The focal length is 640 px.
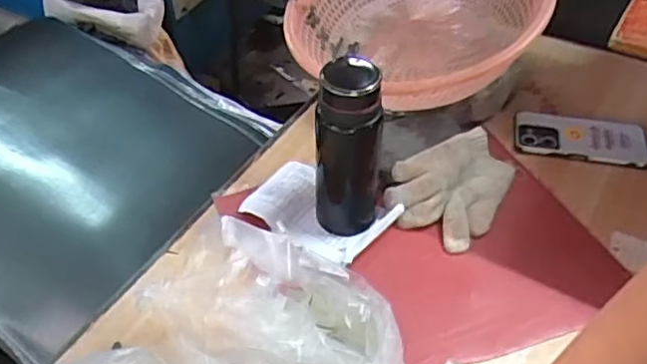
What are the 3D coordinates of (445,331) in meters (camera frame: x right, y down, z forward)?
(0.131, 0.162, 0.725)

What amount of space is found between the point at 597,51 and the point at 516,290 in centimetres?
54.5

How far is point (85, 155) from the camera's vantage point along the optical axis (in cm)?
122.1

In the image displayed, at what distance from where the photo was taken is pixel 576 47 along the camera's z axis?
110.6cm

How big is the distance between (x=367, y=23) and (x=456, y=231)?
361mm

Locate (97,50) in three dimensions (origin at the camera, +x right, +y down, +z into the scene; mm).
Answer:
(-546, -317, 1503)

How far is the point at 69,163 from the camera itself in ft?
4.020

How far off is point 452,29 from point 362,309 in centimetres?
52.7

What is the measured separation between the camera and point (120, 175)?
46.37 inches

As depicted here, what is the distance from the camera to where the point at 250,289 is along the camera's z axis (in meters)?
0.653

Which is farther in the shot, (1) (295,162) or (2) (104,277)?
(2) (104,277)

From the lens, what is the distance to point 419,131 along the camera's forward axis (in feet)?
2.888

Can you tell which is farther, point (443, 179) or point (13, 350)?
point (13, 350)

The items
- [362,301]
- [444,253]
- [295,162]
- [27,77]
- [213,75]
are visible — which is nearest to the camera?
[362,301]

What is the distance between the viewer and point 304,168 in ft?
2.894

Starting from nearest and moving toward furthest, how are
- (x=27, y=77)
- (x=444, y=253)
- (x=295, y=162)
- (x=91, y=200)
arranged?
1. (x=444, y=253)
2. (x=295, y=162)
3. (x=91, y=200)
4. (x=27, y=77)

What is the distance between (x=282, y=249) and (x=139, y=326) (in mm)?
233

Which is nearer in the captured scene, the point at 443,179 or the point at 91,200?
the point at 443,179

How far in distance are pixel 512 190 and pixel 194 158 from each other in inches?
23.94

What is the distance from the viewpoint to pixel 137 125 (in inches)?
50.54

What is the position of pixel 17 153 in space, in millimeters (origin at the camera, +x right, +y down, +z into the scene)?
(-615, -57, 1246)

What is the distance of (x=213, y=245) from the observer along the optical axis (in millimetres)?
643

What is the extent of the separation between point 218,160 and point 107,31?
0.767 meters
